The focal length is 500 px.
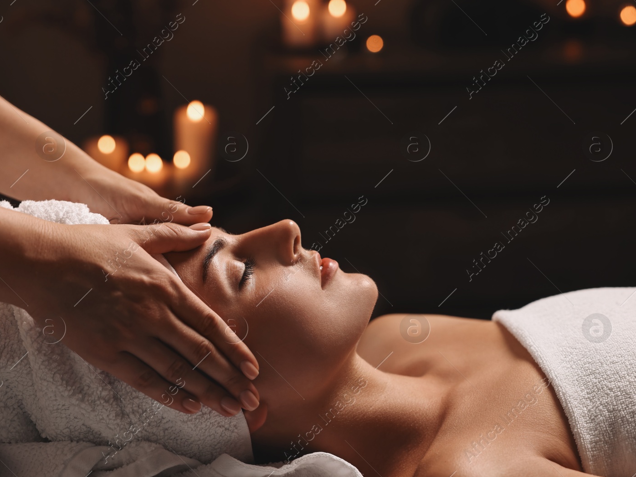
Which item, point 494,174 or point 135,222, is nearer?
point 135,222

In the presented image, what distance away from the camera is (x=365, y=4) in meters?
2.22

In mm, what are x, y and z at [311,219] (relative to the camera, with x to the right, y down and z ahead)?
(-28, -79, 2131)

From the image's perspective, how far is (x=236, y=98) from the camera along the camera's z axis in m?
2.28

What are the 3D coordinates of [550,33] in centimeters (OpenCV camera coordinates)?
(101, -89, 219)

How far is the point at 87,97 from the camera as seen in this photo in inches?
87.3

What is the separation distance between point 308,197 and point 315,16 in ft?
2.57

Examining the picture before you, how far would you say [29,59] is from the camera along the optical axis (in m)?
2.17

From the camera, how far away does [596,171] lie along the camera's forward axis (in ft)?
6.75

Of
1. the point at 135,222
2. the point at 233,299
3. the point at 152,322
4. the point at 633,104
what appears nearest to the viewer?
the point at 152,322

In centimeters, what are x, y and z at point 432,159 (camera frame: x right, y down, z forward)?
(47, -33, 207)

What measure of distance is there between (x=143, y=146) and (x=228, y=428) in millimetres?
1605

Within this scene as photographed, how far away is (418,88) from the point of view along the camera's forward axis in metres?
2.07

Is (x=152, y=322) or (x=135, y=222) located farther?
(x=135, y=222)

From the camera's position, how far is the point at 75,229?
703 mm

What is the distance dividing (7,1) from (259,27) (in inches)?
41.1

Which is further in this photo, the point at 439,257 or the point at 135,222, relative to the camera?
the point at 439,257

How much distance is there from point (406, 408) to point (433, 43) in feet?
5.47

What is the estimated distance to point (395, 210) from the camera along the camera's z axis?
2.10m

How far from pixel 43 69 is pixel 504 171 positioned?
1997 mm

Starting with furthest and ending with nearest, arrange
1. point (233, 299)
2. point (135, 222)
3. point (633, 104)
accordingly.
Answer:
point (633, 104) > point (135, 222) > point (233, 299)

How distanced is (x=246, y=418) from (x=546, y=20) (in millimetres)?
2126

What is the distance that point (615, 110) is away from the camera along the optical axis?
6.63 feet
